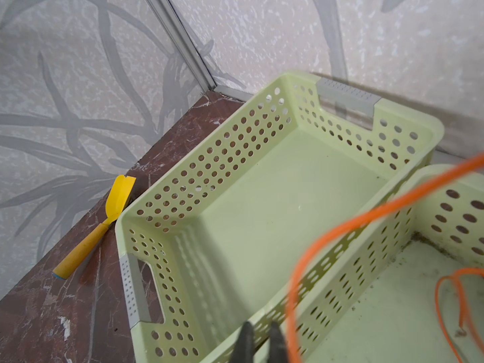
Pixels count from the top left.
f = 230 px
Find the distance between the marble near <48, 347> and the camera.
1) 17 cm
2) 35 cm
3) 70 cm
2)

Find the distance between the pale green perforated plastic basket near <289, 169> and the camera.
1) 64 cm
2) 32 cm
2)

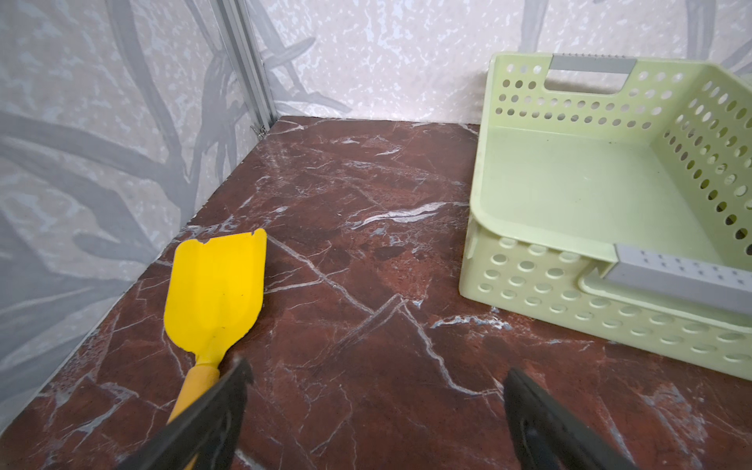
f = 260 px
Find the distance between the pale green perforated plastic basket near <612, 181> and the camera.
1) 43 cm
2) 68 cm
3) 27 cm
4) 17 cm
3)

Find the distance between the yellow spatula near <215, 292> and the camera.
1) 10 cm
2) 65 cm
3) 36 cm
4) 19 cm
4)

